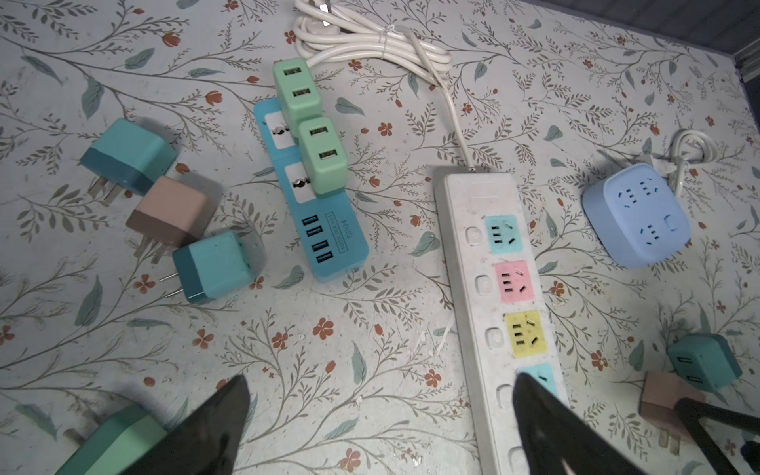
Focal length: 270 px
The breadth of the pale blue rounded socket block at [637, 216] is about 10 centimetres.
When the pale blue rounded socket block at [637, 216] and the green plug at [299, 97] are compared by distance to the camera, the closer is the green plug.
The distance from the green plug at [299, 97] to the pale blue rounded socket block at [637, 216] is 36 centimetres.
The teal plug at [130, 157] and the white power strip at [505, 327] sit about 33 centimetres from each other.
